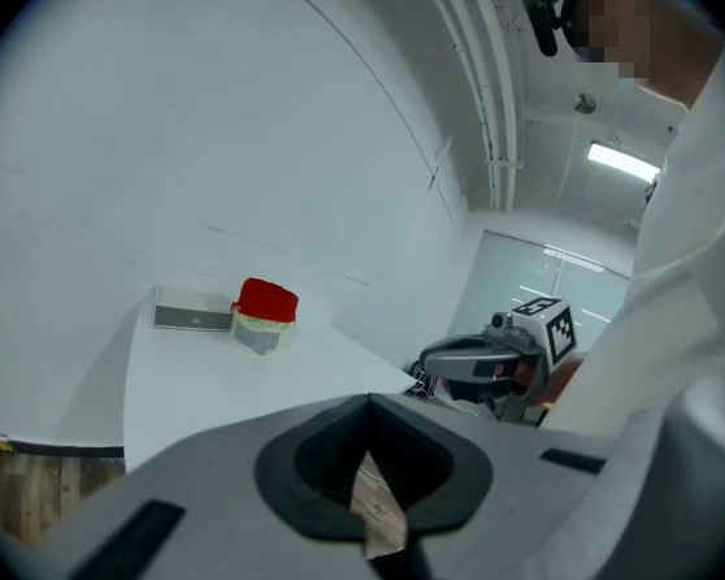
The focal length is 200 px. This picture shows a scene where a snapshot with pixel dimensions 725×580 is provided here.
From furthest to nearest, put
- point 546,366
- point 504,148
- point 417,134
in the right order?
point 504,148
point 417,134
point 546,366

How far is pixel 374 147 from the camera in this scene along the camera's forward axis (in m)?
0.97

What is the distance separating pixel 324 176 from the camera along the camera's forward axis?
32.23 inches

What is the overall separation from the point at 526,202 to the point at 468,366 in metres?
3.20

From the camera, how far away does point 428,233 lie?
172.8 centimetres

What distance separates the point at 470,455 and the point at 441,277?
245.7cm

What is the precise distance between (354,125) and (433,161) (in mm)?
934

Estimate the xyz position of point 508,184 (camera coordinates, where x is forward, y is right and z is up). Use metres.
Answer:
(1.779, 1.651, 1.235)

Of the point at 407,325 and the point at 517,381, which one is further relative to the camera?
the point at 407,325

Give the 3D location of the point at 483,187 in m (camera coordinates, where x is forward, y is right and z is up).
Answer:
(2.469, 1.792, 1.546)

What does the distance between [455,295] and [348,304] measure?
1853mm

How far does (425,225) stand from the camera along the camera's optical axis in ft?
5.42

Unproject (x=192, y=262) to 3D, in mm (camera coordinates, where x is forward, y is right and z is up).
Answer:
(544, -571, 101)

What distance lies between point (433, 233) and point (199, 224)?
1.81 metres

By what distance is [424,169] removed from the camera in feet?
4.58

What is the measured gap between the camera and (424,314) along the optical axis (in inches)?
87.59

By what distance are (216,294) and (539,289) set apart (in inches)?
118.61

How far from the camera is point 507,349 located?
0.18m

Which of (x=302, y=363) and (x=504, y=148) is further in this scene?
(x=504, y=148)

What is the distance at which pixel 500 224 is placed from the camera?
2300 mm

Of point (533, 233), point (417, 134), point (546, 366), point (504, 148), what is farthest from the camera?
point (533, 233)

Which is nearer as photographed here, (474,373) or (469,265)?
(474,373)

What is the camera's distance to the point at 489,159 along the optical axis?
5.240ft
